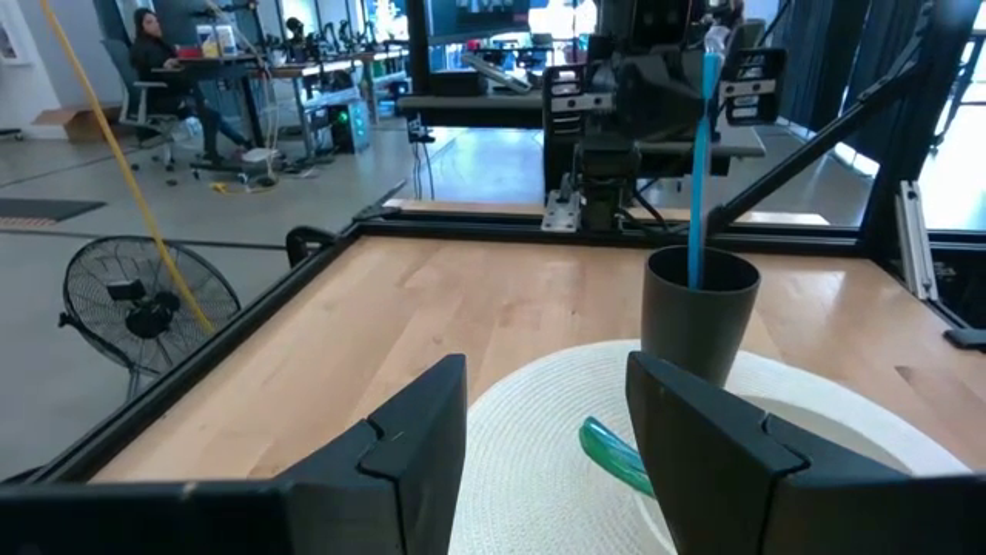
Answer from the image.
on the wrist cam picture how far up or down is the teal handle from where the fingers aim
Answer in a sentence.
Go 11 cm down.
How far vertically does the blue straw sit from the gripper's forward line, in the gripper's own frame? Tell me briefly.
Estimate: 8 cm up.
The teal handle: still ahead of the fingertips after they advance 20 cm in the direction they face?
No.
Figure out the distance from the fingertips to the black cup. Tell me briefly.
25 cm away.
